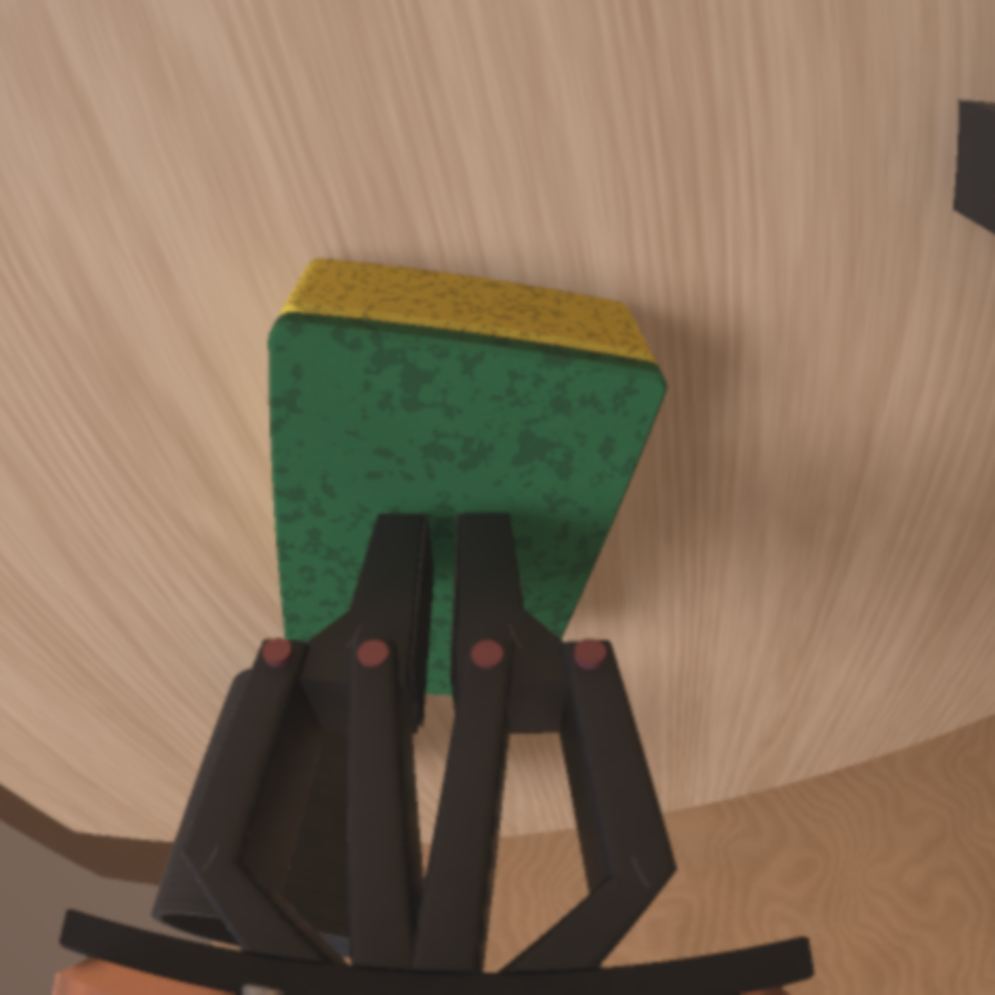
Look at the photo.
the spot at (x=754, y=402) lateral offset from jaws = 7.3cm right
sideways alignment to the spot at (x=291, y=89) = 2.7cm left
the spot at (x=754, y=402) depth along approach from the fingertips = 3.7cm
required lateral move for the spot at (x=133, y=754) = Left
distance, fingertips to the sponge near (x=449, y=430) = 2.6cm
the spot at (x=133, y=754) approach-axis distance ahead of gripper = 2.6cm
